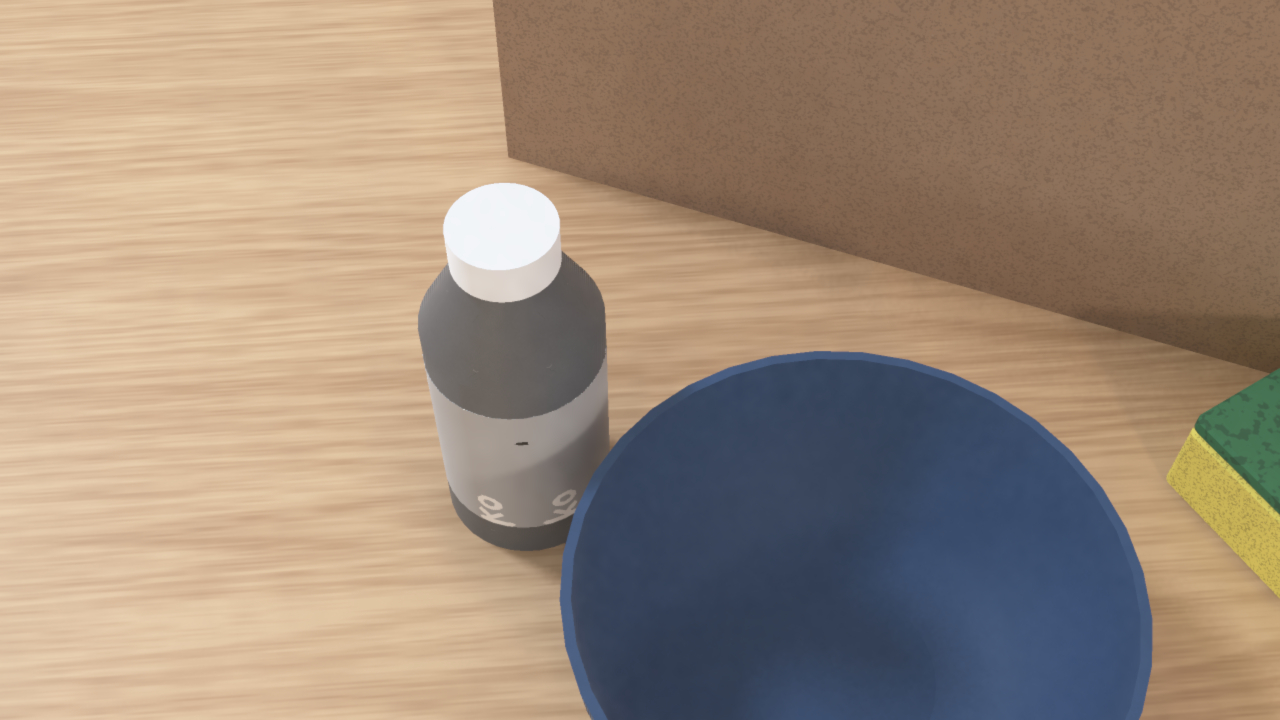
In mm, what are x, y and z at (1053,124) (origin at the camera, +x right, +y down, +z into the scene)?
(129, -73, 457)

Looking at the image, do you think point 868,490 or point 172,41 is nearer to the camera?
point 868,490

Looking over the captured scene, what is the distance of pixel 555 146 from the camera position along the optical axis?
551 mm

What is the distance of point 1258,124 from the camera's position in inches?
16.92

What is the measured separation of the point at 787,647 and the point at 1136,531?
12.2 cm

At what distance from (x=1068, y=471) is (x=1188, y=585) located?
0.251 feet

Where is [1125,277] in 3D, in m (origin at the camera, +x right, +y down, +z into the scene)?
(0.164, -0.028, 0.496)

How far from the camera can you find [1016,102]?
45.6 centimetres

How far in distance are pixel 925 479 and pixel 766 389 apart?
58mm

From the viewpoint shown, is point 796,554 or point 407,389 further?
point 407,389

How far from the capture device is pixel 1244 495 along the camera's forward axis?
0.446m

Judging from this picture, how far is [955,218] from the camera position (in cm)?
50.4

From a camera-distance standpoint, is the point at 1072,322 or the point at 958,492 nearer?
the point at 958,492

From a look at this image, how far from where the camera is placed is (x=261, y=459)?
485 millimetres

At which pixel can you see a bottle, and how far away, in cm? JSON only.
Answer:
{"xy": [515, 368], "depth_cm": 39.2}

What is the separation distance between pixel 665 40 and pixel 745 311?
99 mm

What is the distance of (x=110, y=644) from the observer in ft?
1.461

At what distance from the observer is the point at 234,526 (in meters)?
0.470
